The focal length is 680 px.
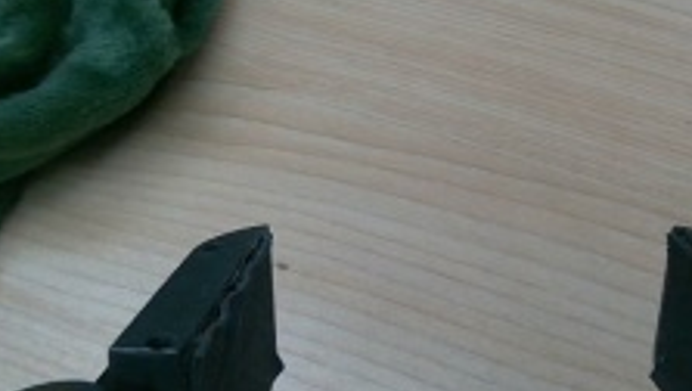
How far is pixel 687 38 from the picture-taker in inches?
8.07

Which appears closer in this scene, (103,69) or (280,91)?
(103,69)

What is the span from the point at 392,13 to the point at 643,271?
12.0 cm

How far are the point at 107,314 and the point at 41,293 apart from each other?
1.9 cm

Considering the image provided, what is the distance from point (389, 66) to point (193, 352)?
0.510 ft

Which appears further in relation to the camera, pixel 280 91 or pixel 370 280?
pixel 280 91

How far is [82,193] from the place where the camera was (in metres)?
0.192

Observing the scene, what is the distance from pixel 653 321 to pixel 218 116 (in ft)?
0.436

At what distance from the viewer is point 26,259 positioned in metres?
0.181

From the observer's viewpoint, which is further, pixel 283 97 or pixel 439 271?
pixel 283 97

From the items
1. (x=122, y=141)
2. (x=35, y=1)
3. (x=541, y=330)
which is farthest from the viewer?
(x=122, y=141)

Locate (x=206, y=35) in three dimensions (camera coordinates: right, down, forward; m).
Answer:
(-0.045, -0.052, 0.231)

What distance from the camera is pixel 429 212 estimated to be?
17.4cm

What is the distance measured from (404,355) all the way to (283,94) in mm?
94

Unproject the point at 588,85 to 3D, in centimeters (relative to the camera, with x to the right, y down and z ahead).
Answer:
(7.2, -3.3, 19.7)

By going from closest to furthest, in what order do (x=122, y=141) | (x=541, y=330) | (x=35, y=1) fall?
(x=541, y=330)
(x=35, y=1)
(x=122, y=141)

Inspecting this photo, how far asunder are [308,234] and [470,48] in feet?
0.275

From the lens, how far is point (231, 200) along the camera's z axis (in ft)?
0.607

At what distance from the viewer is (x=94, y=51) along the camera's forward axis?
182 mm

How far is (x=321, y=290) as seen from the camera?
0.537ft

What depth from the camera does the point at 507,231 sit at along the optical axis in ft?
0.551

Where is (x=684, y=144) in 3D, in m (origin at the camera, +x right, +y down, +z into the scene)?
(0.093, -0.014, 0.179)

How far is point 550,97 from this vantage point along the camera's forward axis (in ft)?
0.641
